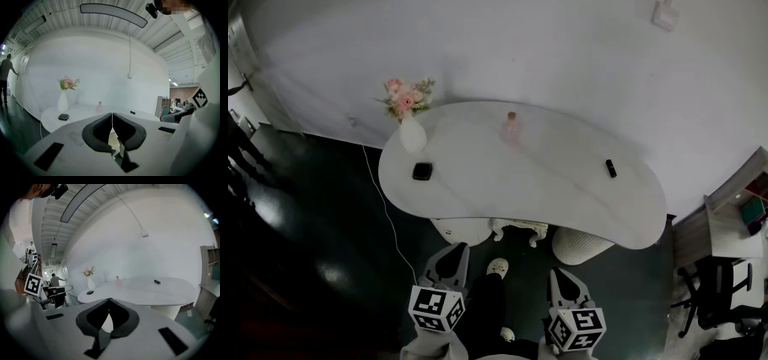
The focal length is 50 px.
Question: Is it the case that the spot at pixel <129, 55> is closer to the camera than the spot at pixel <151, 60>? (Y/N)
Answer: Y

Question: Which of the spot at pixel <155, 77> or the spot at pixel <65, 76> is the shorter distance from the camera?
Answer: the spot at pixel <65, 76>

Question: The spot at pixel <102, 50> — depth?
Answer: 82.2cm

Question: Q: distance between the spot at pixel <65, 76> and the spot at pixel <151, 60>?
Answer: 194.9cm

